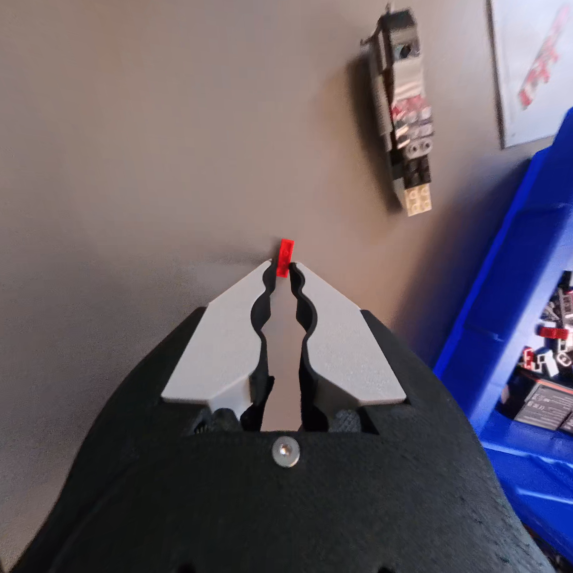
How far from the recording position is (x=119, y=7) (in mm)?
123

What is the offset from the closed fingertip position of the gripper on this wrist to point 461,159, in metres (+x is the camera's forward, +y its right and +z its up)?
(0.010, 0.120, 0.071)

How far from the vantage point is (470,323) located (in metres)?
0.149

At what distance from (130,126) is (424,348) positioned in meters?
0.240

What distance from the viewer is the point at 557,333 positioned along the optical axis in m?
0.188

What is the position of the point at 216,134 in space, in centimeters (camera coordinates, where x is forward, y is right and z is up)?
(13.9, -4.1, 8.8)

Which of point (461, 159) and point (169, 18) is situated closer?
point (169, 18)

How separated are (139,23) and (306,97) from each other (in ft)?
0.307

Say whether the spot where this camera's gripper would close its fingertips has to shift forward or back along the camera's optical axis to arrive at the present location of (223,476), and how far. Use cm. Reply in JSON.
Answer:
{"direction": "back", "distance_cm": 10.6}

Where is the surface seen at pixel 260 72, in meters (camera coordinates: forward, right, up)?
(0.138, -0.015, 0.122)

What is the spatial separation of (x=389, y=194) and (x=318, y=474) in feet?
0.531

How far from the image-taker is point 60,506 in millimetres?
45

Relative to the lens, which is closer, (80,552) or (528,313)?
(80,552)

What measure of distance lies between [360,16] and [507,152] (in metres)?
0.131

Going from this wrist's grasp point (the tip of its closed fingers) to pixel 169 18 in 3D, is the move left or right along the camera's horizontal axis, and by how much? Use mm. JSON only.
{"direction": "left", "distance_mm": 60}

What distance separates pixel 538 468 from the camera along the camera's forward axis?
5.39 inches

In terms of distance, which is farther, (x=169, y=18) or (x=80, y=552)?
(x=169, y=18)

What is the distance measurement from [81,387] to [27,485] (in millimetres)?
75

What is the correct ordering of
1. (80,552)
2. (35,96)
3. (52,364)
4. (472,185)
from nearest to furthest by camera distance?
(80,552), (35,96), (52,364), (472,185)

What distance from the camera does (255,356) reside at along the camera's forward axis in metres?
0.076

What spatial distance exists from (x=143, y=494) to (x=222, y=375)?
0.029 metres

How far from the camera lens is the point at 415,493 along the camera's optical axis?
0.045 m

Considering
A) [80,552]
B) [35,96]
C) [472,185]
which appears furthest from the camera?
[472,185]

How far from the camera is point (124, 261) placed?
0.468ft

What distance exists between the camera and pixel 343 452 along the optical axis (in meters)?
0.051

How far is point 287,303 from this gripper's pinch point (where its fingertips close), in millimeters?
27

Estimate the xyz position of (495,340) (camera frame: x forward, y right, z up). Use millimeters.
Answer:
(133, 116, -30)
